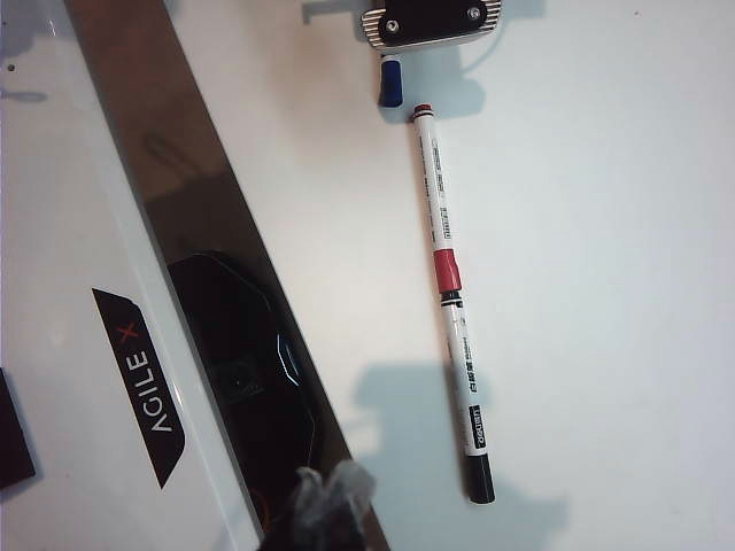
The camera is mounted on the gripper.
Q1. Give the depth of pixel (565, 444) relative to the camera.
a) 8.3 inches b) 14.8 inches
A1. b

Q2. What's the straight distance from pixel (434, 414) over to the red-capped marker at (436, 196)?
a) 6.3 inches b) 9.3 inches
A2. a

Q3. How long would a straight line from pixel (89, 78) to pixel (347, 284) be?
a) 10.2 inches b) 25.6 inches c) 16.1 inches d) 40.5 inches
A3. a

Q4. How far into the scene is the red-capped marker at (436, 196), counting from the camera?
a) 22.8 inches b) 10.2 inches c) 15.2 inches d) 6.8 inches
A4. c

